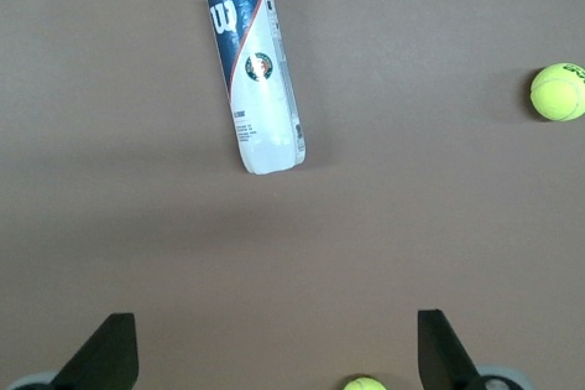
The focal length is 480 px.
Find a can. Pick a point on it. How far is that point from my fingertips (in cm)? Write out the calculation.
Where the fingertips would meet: at (278, 318), depth ≈ 16.4 cm
Can: at (241, 6), depth ≈ 50.0 cm
Ahead = object depth - fingertip depth = 50.0 - 16.4 = 33.6 cm
Right of the fingertips ≈ -6.0 cm
Down from the fingertips ≈ -20.3 cm
Straight-line distance = √(ahead² + right² + down²) = √(33.6² + (-6.0)² + (-20.3)²) = 39.7 cm
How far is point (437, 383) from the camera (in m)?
0.127
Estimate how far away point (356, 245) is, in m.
0.607
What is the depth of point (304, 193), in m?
0.599
